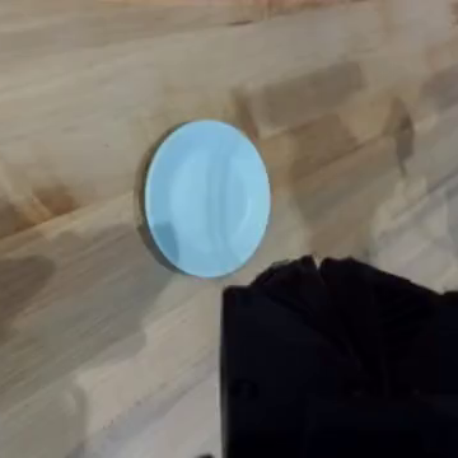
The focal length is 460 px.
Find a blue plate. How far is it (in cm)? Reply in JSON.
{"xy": [208, 195], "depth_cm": 34.0}
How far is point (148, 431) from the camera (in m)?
0.32
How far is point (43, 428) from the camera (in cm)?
27.6
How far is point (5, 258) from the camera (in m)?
0.26
